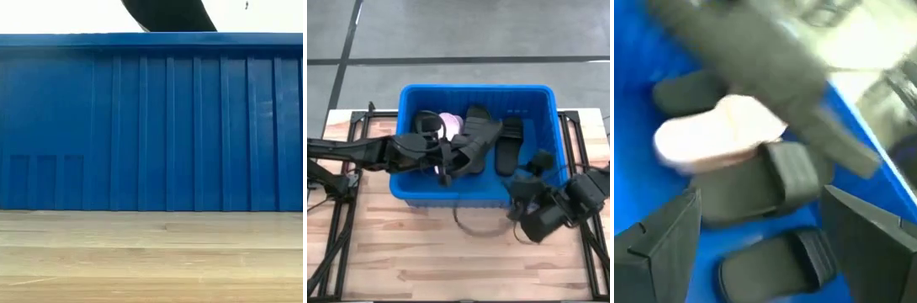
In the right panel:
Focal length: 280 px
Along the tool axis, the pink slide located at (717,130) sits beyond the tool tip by 14.2 inches.
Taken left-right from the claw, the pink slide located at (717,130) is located 2.0 inches to the left.
